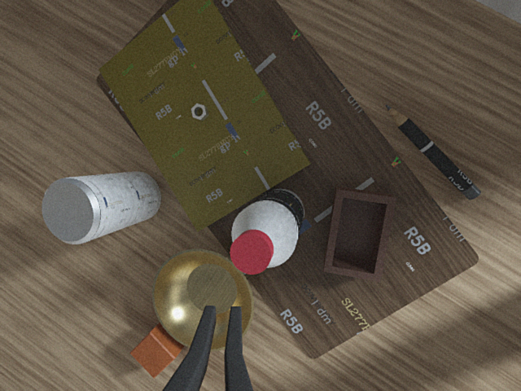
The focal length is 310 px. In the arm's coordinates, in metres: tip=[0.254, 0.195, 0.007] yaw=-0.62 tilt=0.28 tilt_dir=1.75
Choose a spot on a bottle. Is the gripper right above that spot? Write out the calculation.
Bottle: pixel (266, 231)
Going straight down, the gripper lands at: (257, 259)
Gap right in the picture: about 0.002 m
Gap up in the picture: about 0.015 m
Picture right, in the arm's axes = (cos(yaw), sin(yaw)) = (cos(-0.62), sin(-0.62)) = (0.814, -0.581)
Picture up, in the arm's axes = (-sin(yaw), cos(yaw)) = (0.581, 0.814)
Move = gap right * picture right + gap up * picture up = 0.002 * (0.814, -0.581) + 0.015 * (0.581, 0.814) = (0.010, 0.011) m
Target = tip + move = (0.254, 0.195) + (0.010, 0.011) = (0.264, 0.206) m
Distance to move = sqrt(0.010^2 + 0.011^2) = 0.015 m
Lined up (within 0.02 m)? 0.015 < 0.02, so yes
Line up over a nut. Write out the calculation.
Nut: pixel (195, 110)
Going straight down, the gripper lands at: (257, 259)
Gap right in the picture: about -0.103 m
Gap up in the picture: about 0.120 m
Picture right, in the arm's axes = (cos(yaw), sin(yaw)) = (cos(-0.62), sin(-0.62)) = (0.814, -0.581)
Picture up, in the arm's axes = (-sin(yaw), cos(yaw)) = (0.581, 0.814)
Move = gap right * picture right + gap up * picture up = -0.103 * (0.814, -0.581) + 0.120 * (0.581, 0.814) = (-0.014, 0.158) m
Target = tip + move = (0.254, 0.195) + (-0.014, 0.158) = (0.240, 0.353) m
Distance to move = sqrt((-0.014)^2 + 0.158^2) = 0.159 m
Already lined up (within 0.02 m)? 0.159 >= 0.02, so no
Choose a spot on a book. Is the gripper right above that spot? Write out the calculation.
Book: pixel (233, 98)
Going straight down, the gripper lands at: (257, 259)
Gap right in the picture: about -0.060 m
Gap up in the picture: about 0.133 m
Picture right, in the arm's axes = (cos(yaw), sin(yaw)) = (cos(-0.62), sin(-0.62)) = (0.814, -0.581)
Picture up, in the arm's axes = (-sin(yaw), cos(yaw)) = (0.581, 0.814)
Move = gap right * picture right + gap up * picture up = -0.060 * (0.814, -0.581) + 0.133 * (0.581, 0.814) = (0.028, 0.143) m
Target = tip + move = (0.254, 0.195) + (0.028, 0.143) = (0.282, 0.338) m
Distance to move = sqrt(0.028^2 + 0.143^2) = 0.146 m
Lined up (within 0.02 m)? 0.146 >= 0.02, so no
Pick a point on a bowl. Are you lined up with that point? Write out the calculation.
Bowl: pixel (198, 289)
Going straight down, the gripper lands at: (257, 259)
Gap right in the picture: about -0.113 m
Gap up in the picture: about -0.109 m
Picture right, in the arm's axes = (cos(yaw), sin(yaw)) = (cos(-0.62), sin(-0.62)) = (0.814, -0.581)
Picture up, in the arm's axes = (-sin(yaw), cos(yaw)) = (0.581, 0.814)
Move = gap right * picture right + gap up * picture up = -0.113 * (0.814, -0.581) + (-0.109) * (0.581, 0.814) = (-0.155, -0.023) m
Target = tip + move = (0.254, 0.195) + (-0.155, -0.023) = (0.099, 0.172) m
Distance to move = sqrt((-0.155)^2 + (-0.023)^2) = 0.157 m
Lined up (within 0.02 m)? 0.157 >= 0.02, so no
